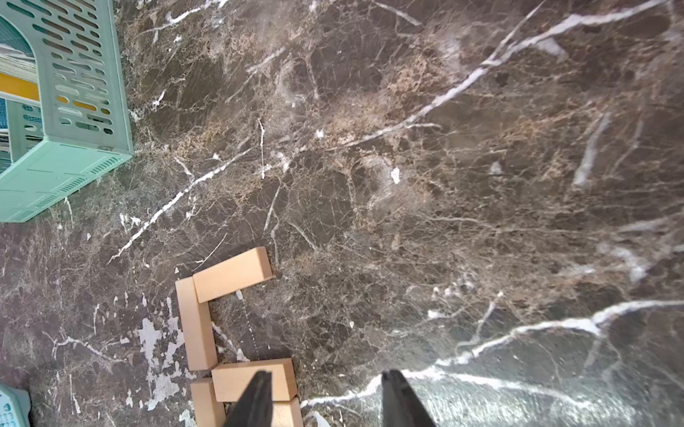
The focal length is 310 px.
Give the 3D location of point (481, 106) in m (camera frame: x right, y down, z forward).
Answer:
(0.096, -0.069, 0.219)

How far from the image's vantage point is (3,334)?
1.752 ft

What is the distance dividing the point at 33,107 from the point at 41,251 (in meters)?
0.24

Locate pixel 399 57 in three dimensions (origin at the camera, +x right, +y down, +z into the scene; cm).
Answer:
(4.4, -11.2, 24.1)

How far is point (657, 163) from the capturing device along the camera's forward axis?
0.602ft

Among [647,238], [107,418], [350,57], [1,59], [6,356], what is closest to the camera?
[647,238]

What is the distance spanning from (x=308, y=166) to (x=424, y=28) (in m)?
0.13

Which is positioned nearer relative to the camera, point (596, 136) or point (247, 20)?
point (596, 136)

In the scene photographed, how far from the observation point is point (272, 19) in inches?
11.38

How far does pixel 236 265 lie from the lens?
11.41 inches

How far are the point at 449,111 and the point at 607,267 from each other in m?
0.13

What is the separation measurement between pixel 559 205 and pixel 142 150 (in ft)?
1.39

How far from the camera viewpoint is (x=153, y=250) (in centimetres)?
36.1

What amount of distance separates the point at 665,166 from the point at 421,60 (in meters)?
0.16

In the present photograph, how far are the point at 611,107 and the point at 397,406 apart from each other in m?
0.21

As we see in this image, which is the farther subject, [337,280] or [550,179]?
[337,280]

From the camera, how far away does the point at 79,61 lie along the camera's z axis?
0.34m

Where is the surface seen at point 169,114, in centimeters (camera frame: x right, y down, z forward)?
(-20.1, -10.8, 34.9)

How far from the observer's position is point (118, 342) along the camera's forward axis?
390mm

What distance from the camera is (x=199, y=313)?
1.020ft

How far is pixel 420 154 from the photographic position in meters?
0.23

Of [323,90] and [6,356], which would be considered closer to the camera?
[323,90]

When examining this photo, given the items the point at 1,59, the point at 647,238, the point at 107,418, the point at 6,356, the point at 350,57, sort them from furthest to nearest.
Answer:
the point at 6,356
the point at 107,418
the point at 1,59
the point at 350,57
the point at 647,238
